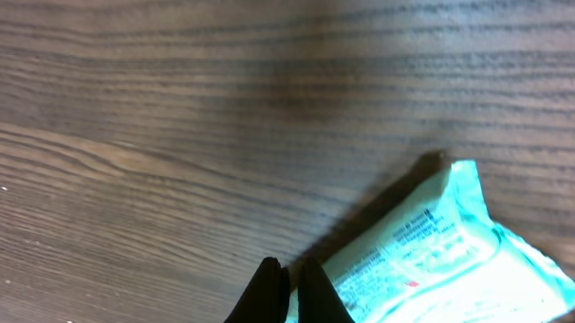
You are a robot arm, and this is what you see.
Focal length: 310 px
- How far back from the lens is point (95, 211), in m? Digits only.
= 0.172
- In this image, which is closer: point (101, 182) or point (502, 98)?
= point (502, 98)
- Depth of point (75, 82) from the viewer, in m? Digits only.
= 0.145
- Is point (238, 159) farther from the camera than point (13, 224)? (yes/no)
= no
- Based on this photo, what's the distance between point (101, 182) and point (95, 211), in m? Digits only.
= 0.021
- How far back from the lens is point (168, 128), in m? Digits only.
= 0.145
- Distance of point (502, 98) relative to point (238, 159), in m? Digits only.
= 0.110
- Distance, point (168, 128) to point (75, 82), in m? Digits only.
= 0.050
